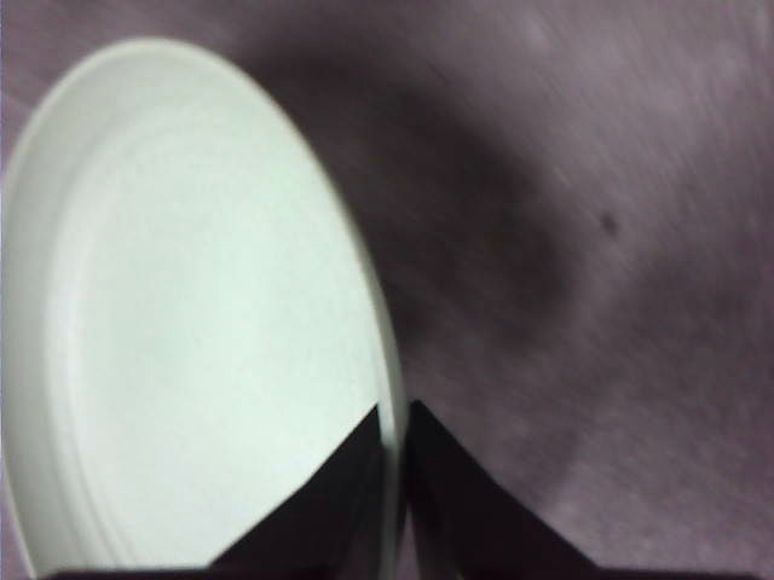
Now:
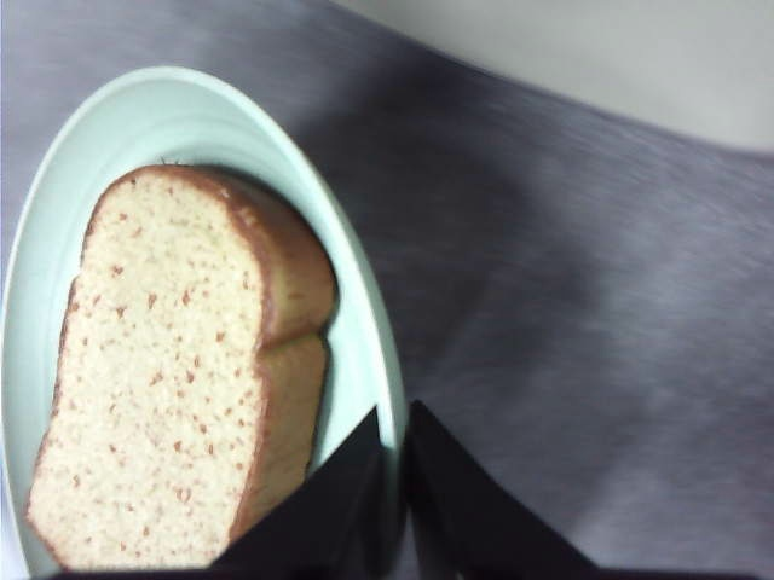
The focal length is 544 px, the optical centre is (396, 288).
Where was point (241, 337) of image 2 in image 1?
out of view
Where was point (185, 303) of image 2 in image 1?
out of view
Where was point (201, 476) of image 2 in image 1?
out of view
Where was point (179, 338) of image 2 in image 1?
out of view
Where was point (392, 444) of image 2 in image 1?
moved
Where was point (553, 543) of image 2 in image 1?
on the gripper
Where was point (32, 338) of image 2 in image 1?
out of view
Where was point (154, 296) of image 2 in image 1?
out of view
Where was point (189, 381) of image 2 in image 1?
out of view
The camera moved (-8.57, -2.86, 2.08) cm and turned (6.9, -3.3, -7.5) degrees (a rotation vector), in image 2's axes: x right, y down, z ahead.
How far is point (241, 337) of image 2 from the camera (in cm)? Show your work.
Match in image 1: out of view, so can't triangulate
Depth ~ 13.7 cm
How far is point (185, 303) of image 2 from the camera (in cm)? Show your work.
Match in image 1: out of view, so can't triangulate
Depth ~ 14.9 cm
